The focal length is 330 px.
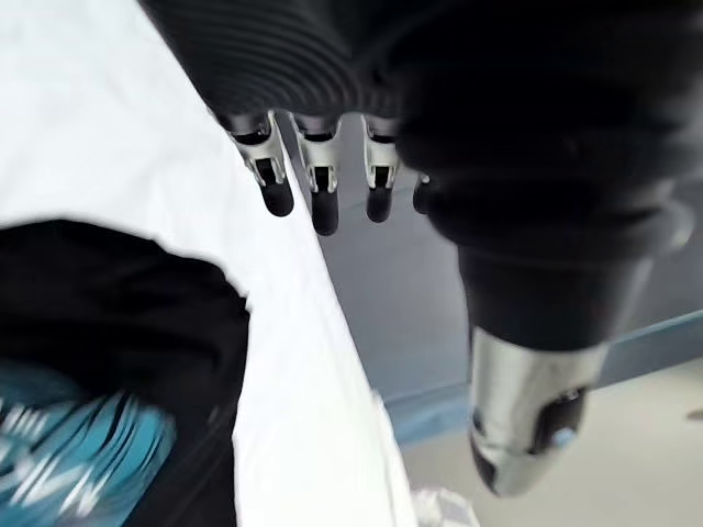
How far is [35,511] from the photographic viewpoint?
71 millimetres

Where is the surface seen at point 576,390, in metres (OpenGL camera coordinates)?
(0.043, -0.023, -0.067)

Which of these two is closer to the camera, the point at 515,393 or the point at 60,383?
the point at 515,393

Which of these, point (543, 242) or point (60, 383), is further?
point (60, 383)

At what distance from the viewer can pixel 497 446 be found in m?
0.077

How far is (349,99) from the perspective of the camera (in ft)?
0.219

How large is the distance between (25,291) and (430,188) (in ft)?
0.485

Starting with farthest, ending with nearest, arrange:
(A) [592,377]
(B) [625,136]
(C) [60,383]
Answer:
(C) [60,383], (A) [592,377], (B) [625,136]

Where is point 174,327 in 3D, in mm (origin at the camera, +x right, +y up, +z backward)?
(-88, -26, -156)

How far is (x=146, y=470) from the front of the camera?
0.100m

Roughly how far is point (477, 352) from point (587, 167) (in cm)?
4.2

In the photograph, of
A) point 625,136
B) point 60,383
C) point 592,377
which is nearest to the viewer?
point 625,136

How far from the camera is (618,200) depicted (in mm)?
49

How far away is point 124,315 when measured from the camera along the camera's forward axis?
0.463ft

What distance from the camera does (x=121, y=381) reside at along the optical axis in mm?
115

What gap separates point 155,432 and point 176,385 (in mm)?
33

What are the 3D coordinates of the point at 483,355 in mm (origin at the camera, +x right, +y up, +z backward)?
(26, -18, -71)

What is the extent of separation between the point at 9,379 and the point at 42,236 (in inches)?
3.02

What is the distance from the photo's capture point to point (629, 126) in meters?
0.045

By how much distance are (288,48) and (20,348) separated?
0.118 metres

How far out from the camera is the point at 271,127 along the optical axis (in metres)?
0.130

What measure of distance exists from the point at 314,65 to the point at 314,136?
101 mm
